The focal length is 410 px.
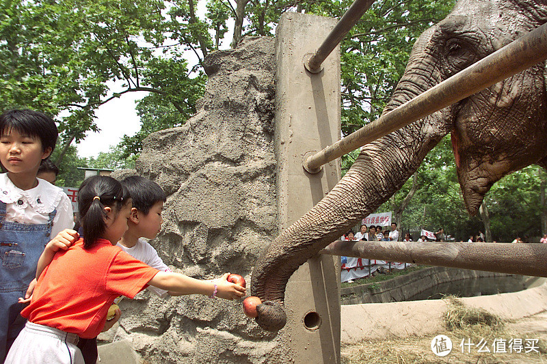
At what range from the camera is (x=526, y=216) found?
26844 millimetres

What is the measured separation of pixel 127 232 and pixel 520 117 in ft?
6.61

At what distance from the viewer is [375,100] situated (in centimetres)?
953

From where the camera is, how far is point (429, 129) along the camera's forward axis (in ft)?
6.18

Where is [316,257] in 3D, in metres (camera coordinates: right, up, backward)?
(0.29, -0.52, -2.79)

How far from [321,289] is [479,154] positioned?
1372 millimetres

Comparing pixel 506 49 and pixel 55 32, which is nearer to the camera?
pixel 506 49

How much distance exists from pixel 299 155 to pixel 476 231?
1197 inches

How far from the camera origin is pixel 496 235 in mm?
29812

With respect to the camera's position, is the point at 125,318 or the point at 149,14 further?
the point at 149,14

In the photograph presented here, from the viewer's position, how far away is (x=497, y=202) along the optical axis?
1073 inches

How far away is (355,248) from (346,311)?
10.6ft

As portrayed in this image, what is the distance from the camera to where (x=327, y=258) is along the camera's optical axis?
2.83 meters

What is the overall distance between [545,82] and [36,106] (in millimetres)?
8245

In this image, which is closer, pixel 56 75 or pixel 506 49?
pixel 506 49

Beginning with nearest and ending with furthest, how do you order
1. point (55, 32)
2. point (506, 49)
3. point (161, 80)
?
1. point (506, 49)
2. point (55, 32)
3. point (161, 80)

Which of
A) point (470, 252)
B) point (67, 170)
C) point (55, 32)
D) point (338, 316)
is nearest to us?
point (470, 252)

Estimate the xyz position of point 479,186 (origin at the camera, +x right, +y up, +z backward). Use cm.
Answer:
(102, -2, -204)

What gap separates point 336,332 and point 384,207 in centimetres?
2234

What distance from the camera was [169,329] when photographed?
304 centimetres

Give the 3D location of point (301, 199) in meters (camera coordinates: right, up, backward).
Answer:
(0.20, -0.12, -2.82)

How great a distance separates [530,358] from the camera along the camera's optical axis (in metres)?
4.52

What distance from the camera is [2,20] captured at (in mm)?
8414
